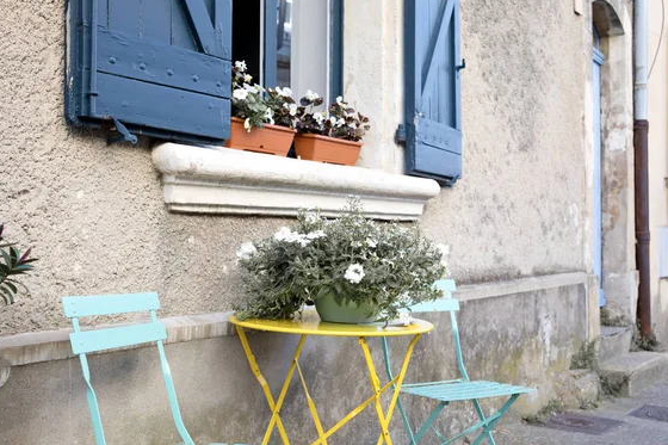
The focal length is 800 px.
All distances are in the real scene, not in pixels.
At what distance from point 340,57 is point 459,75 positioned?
2.58 feet

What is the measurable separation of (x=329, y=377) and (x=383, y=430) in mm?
907

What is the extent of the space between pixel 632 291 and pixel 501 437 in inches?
135

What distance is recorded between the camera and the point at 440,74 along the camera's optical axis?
4.36 m

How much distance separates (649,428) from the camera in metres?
5.05

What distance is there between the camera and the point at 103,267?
2626mm

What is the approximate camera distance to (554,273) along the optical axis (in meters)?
5.94

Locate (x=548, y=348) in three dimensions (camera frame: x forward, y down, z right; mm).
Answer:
(5664, 895, 1515)

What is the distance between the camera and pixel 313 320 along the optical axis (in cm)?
291

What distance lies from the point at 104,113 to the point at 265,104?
3.45 feet

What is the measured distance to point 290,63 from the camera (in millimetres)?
4090

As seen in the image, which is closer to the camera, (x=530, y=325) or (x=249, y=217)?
(x=249, y=217)

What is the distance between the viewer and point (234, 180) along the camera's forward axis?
300 centimetres

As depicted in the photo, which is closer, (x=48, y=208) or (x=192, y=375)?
(x=48, y=208)

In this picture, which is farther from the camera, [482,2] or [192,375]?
[482,2]

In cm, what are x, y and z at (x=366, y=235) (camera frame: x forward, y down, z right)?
(274, 4, 11)

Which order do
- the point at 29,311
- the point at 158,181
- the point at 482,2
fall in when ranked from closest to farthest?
the point at 29,311 → the point at 158,181 → the point at 482,2

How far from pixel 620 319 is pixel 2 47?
21.3 feet

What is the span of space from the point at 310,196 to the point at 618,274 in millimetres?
5040

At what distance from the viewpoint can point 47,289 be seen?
244 cm

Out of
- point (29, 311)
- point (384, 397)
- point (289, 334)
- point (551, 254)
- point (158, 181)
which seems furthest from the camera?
point (551, 254)

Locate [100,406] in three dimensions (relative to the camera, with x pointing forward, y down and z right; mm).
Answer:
(2544, 585, -743)

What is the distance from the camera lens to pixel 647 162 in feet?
25.8
